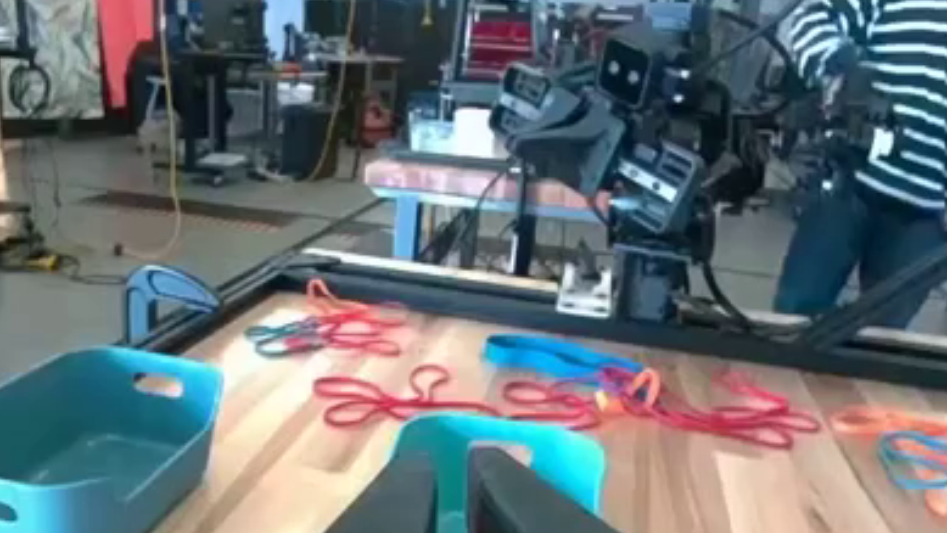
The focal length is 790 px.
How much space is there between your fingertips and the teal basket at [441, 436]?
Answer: 304 mm.
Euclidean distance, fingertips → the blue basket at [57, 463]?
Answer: 393 mm.
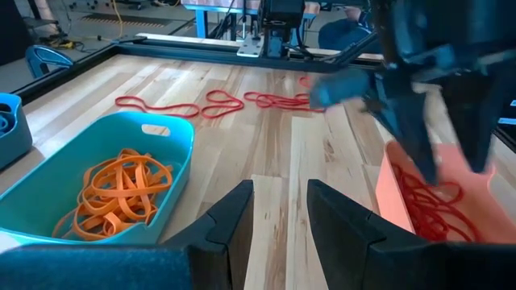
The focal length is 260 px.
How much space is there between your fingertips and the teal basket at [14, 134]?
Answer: 328 mm.
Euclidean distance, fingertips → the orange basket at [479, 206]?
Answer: 245 mm.
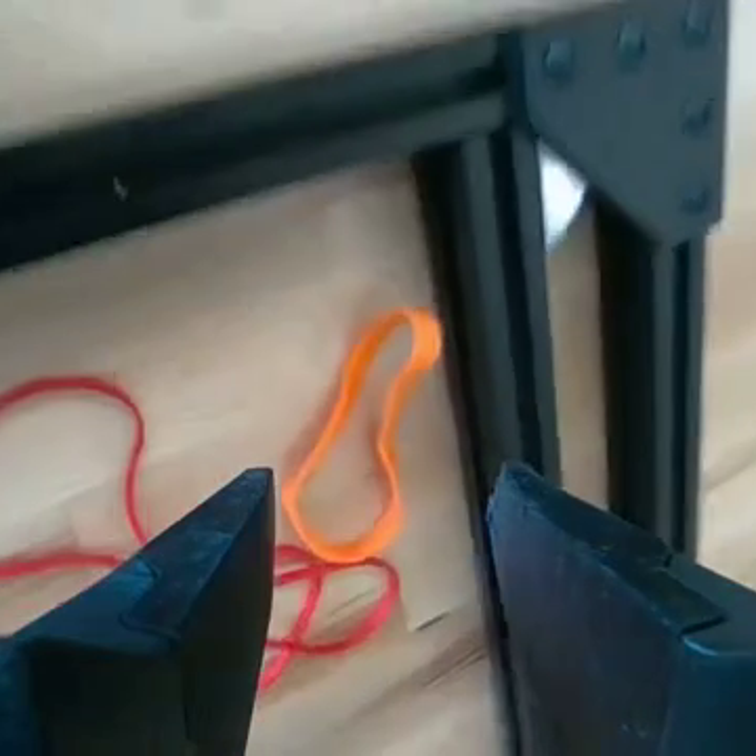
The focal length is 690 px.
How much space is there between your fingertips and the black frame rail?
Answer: 103 mm.
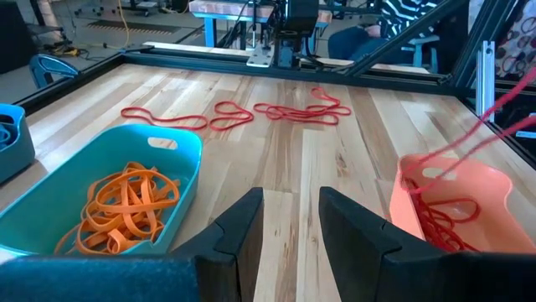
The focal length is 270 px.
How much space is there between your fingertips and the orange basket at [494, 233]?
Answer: 246 mm.
